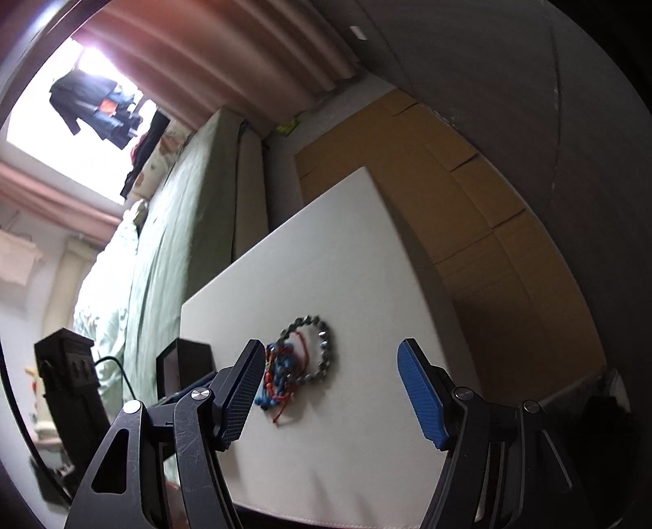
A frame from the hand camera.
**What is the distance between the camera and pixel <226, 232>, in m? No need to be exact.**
About 0.72 m.

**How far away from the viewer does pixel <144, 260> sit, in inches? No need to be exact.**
Approximately 36 in.

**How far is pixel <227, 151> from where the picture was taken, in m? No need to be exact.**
It's 0.95 m away.

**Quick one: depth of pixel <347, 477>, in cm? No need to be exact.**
Around 16 cm.

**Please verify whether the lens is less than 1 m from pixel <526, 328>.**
Yes.

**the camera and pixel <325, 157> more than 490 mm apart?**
Yes.

